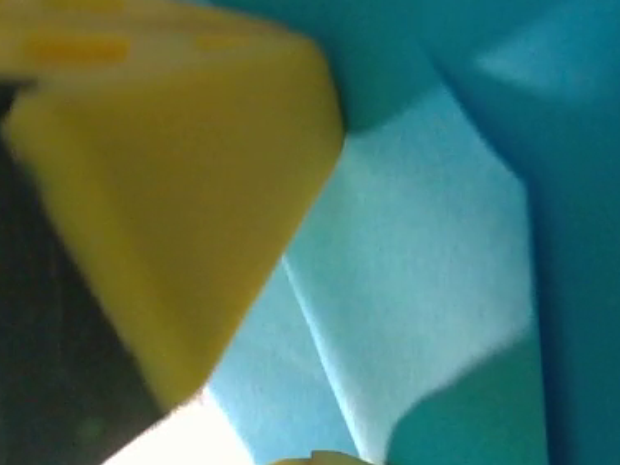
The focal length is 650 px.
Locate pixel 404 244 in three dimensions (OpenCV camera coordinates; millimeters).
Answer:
(11, 2, 78)

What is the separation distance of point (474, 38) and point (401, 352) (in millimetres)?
40

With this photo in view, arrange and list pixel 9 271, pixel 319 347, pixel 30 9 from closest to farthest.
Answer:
pixel 9 271 → pixel 30 9 → pixel 319 347

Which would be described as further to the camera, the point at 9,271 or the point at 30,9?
the point at 30,9

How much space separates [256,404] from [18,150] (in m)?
0.083

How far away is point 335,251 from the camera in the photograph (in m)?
0.088

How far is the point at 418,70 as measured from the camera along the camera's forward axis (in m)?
0.069

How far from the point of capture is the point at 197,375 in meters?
0.065

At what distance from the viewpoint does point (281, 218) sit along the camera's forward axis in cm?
7.2

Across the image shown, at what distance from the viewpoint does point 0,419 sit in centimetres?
6.1

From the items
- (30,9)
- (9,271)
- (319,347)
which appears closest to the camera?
(9,271)

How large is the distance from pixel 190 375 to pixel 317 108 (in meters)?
0.033

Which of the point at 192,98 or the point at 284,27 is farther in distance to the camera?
the point at 284,27

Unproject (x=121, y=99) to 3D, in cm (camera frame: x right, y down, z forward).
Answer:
(-1.6, -1.1, 5.3)

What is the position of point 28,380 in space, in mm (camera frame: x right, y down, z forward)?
(-26, 14, 60)

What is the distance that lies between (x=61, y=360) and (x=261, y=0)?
0.168 ft

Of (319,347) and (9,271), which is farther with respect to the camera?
(319,347)

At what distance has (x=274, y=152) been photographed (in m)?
0.069

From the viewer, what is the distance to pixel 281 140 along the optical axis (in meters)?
0.070

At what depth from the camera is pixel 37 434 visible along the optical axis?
6.3 cm

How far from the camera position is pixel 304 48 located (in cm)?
7.2

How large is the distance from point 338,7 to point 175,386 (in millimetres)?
46

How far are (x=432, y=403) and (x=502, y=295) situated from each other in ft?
0.064
